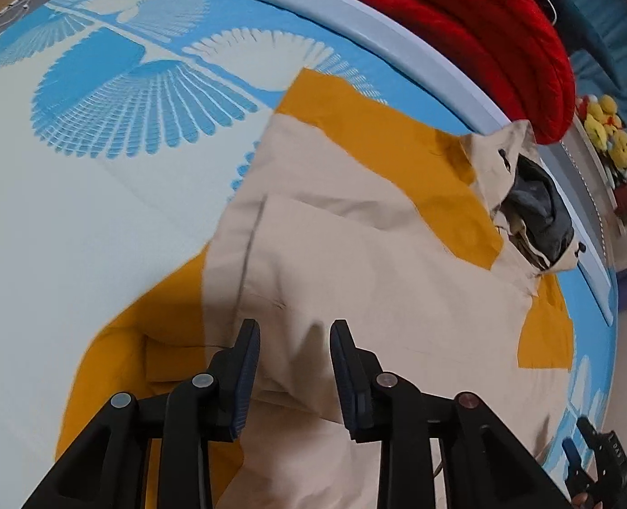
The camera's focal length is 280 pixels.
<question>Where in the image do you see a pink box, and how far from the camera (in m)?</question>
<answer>I can't answer that: there isn't a pink box in the photo.</answer>
<question>Locate the beige-and-mustard hooded cloth jacket with one point.</question>
<answer>(388, 275)</answer>
<question>Where along the depth axis is point (458, 138), counting from the camera, in m?</question>
<answer>approx. 0.254 metres</answer>
<question>Camera distance of point (258, 217), in m?</question>
<answer>approx. 0.164 metres</answer>
<question>Please tell me the depth of the blue fan-patterned bed at (71, 202) as seen from the camera. (in m)</question>
<answer>approx. 0.142 metres</answer>
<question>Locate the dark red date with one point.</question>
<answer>I can't tell, because I don't see any dark red date.</answer>
